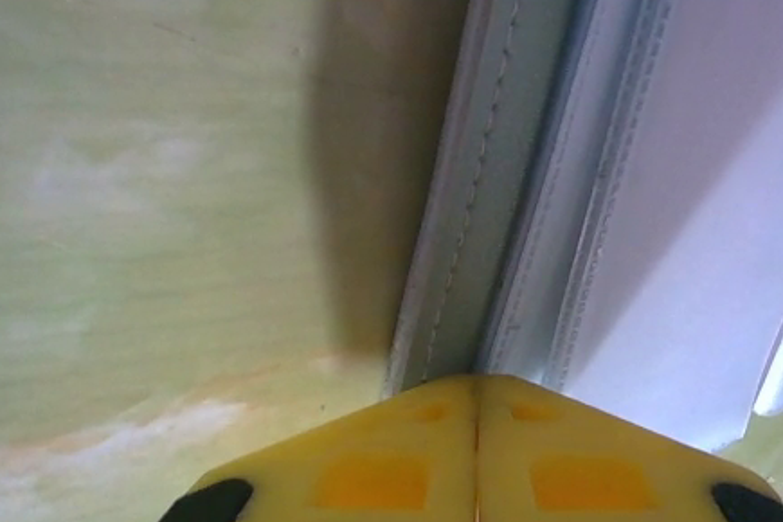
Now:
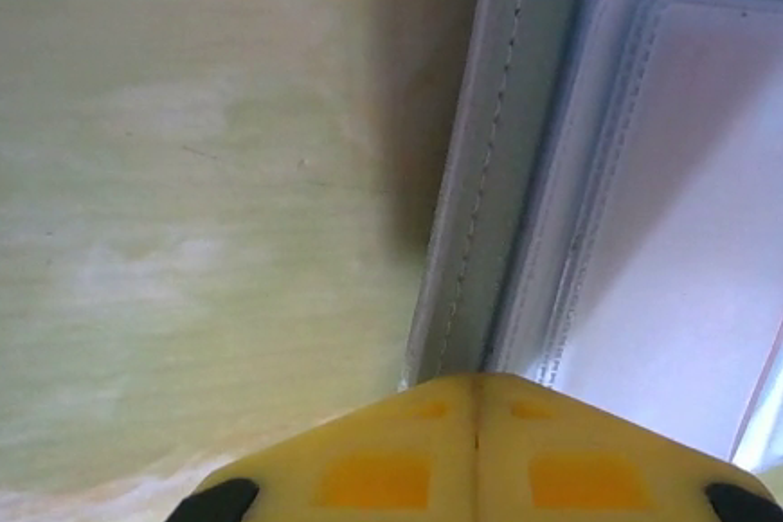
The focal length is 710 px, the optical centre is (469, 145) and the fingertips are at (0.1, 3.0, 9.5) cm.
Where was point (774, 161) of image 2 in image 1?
out of view
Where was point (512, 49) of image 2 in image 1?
out of view
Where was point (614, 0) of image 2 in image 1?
out of view
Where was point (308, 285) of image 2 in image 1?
[303, 200]
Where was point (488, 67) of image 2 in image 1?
out of view
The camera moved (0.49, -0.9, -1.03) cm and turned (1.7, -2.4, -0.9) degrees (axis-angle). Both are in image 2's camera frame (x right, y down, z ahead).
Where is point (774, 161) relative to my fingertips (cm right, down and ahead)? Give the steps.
In image 1: out of view, so can't triangulate
Depth by eye: about 10.7 cm
Right of the camera = (x - centre x) * depth / focal length = (774 - 469) * 10.7 / 710 = 4.6 cm
Down from the camera = (y - centre y) * depth / focal length = (161 - 145) * 10.7 / 710 = 0.2 cm
Offset = (right, down, depth) - fingertips = (4.6, 0.2, 10.7) - (0.1, 3.0, 9.5) = (4.5, -2.8, 1.2) cm
If I closed now, would that point be between the fingertips? no
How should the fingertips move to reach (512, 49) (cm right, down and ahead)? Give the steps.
In image 1: out of view, so can't triangulate
Depth by eye: about 8.0 cm
Right of the camera = (x - centre x) * depth / focal length = (512 - 469) * 8.0 / 710 = 0.5 cm
Down from the camera = (y - centre y) * depth / focal length = (49 - 145) * 8.0 / 710 = -1.1 cm
Offset = (right, down, depth) - fingertips = (0.5, -1.1, 8.0) - (0.1, 3.0, 9.5) = (0.4, -4.1, -1.5) cm
If I closed now, would that point be between the fingertips? no
